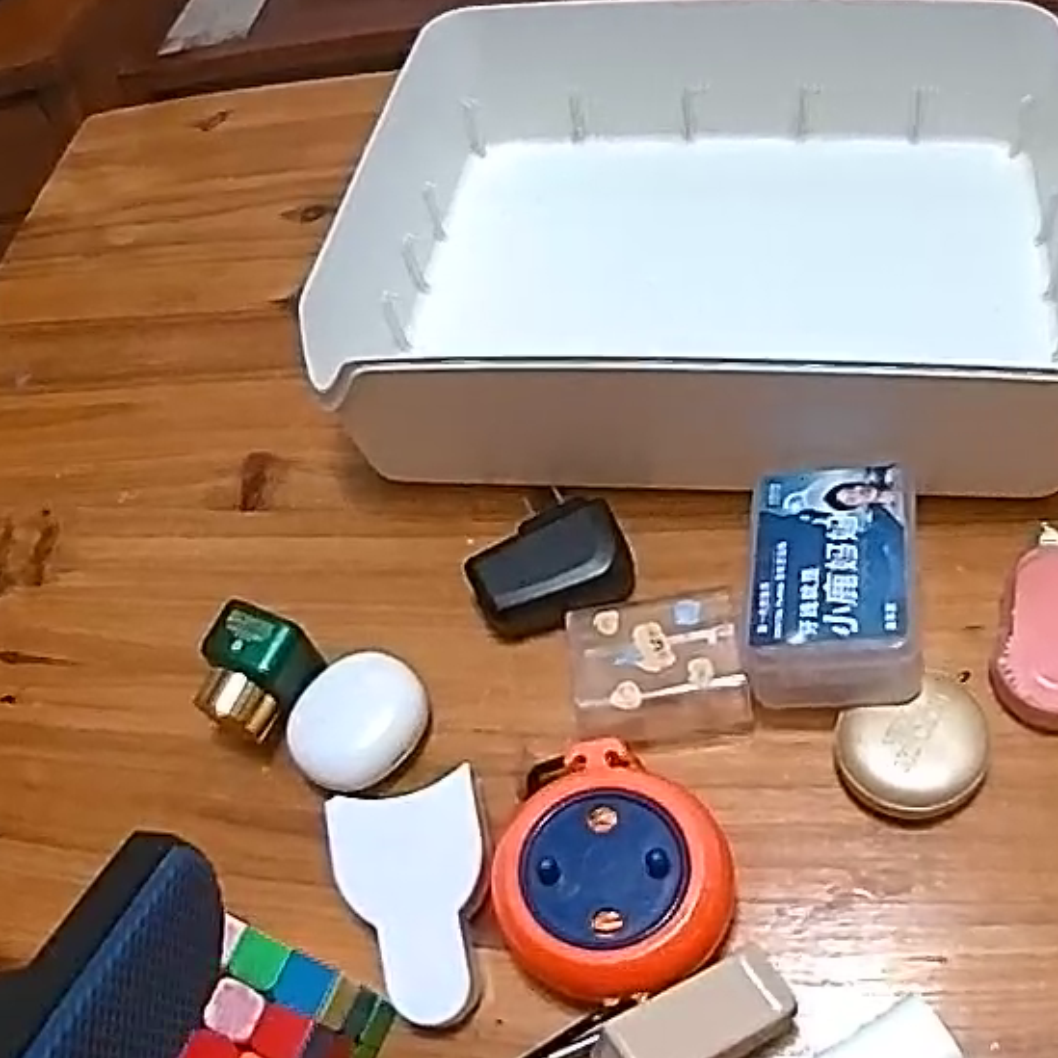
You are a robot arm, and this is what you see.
- Moving sideways, through which edge could the blue lidded box seen at [833, 588] leave the frame after the shorter trip: right or left?
A: right B: left
- A
- With pixel columns counted from the left edge, is the centre column minus the beige small block seen at [696, 1026]'s column positive or negative?
A: positive B: negative
- B
- If the wrist camera rolled 180 degrees about its lens axis, on which side of the beige small block seen at [696, 1026] would the gold round compact appear, right or left?
A: left B: right
- A
- Someone faces the lens and wants the gold round compact. Starting from the black charger, which way should they reach, their left or right?
A: right B: left
- B
